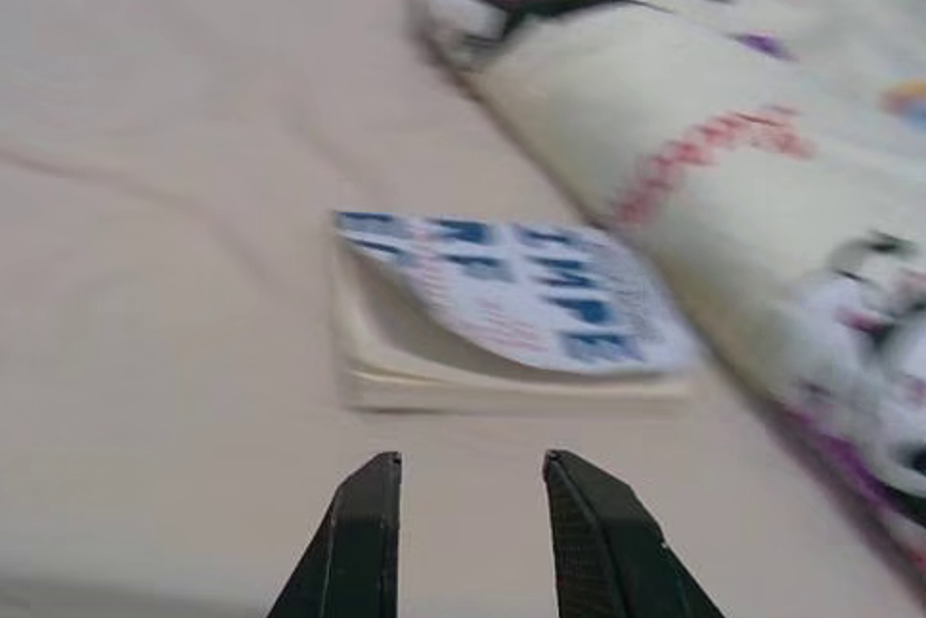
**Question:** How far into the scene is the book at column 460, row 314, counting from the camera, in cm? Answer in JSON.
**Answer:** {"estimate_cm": 43.5}

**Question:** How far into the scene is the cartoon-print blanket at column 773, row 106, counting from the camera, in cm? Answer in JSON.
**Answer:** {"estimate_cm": 48.6}

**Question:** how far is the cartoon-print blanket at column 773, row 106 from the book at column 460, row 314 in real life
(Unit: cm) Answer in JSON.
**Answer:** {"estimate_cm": 24.7}

